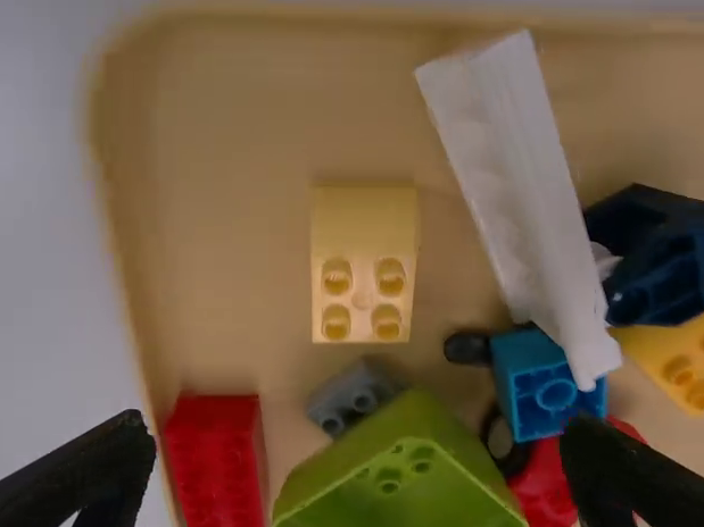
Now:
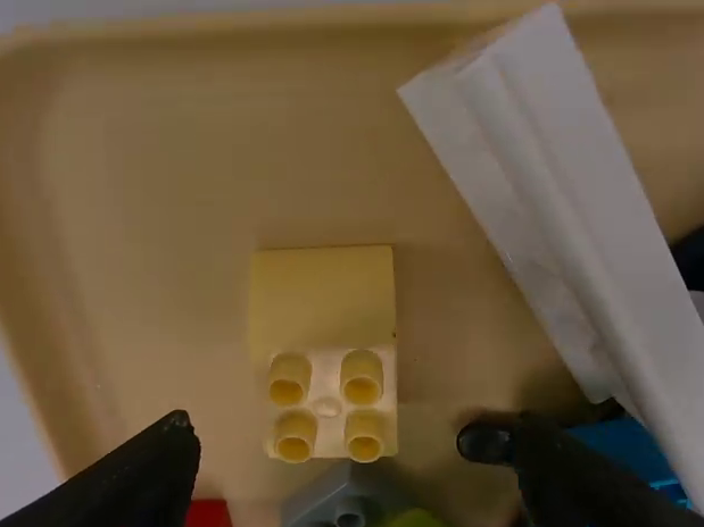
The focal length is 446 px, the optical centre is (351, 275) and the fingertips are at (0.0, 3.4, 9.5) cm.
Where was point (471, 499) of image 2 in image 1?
[449, 396]
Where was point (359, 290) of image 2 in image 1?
[392, 216]
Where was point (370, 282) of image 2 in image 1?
[400, 211]
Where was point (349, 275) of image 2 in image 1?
[385, 205]
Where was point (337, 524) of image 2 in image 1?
[353, 404]
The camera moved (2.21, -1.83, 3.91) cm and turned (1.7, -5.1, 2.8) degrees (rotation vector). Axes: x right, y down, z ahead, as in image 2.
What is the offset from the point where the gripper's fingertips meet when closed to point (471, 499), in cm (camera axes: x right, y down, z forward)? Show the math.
Same point in image 1: (449, 396)
Lens distortion: small
With the camera's turn undone = (449, 396) rotated by (-1.7, 5.1, -2.8) degrees = (499, 407)
Shift in y = 407 - 499 = -92 px
Pixels from centre = 407 - 275 = 132 px
Depth = (focal length · move down - pixels from centre · move ahead) / shift = (446 · (-1.83) - 132 · 3.91) / (-92) = (-816.18 - 516.12) / (-92) = -1332.3 / (-92) = 14.5 cm
Right of the camera ≈ 4.0 cm
Down from the camera ≈ 7.4 cm
From the fingertips = (right, down, depth) - fingertips = (4.0, 7.4, 14.5) - (0.0, 3.4, 9.5) = (4.0, 4.0, 5.0) cm
Between the fingers? no
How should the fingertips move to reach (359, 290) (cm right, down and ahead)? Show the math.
Same point in image 1: (392, 216)
Lens distortion: small
With the camera's turn undone = (392, 216) rotated by (-1.7, 5.1, -2.8) degrees = (430, 226)
Shift in x = 430 - 359 = 71 px
Pixels from centre = 430 - 351 = 79 px
Depth = (focal length · move right - pixels from centre · move ahead) / shift = (446 · 2.21 - 79 · 3.91) / 71 = (985.66 - 308.89) / 71 = 676.77 / 71 = 9.5 cm
Right of the camera = (x - centre x) · depth / focal length = (359 - 351) · 9.5 / 446 = 0.2 cm
Down from the camera = (y - centre y) · depth / focal length = (290 - 275) · 9.5 / 446 = 0.3 cm
From the fingertips = (right, down, depth) - fingertips = (0.2, 0.3, 9.5) - (0.0, 3.4, 9.5) = (0.2, -3.1, 0.0) cm
Between the fingers? no
